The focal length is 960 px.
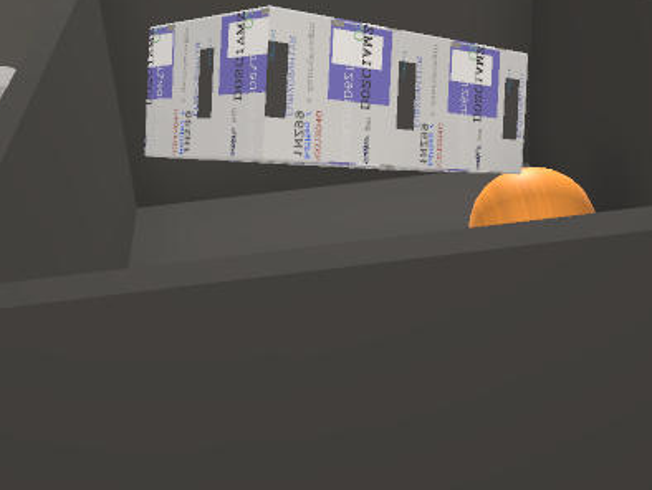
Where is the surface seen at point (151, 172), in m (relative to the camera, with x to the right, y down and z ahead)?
(-0.118, -0.049, 0.649)

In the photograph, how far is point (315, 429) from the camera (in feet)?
0.896

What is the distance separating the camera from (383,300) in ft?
0.835

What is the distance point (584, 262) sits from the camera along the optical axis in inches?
10.06

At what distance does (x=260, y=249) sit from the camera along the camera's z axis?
0.598m

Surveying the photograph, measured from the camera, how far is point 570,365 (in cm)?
27.2

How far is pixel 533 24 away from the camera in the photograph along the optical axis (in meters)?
0.622

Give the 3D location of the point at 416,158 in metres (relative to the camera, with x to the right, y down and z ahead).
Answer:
(0.043, -0.041, 0.452)

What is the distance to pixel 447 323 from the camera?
0.260 meters

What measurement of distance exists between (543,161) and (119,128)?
0.918ft

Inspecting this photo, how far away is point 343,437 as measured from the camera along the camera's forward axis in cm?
27.6
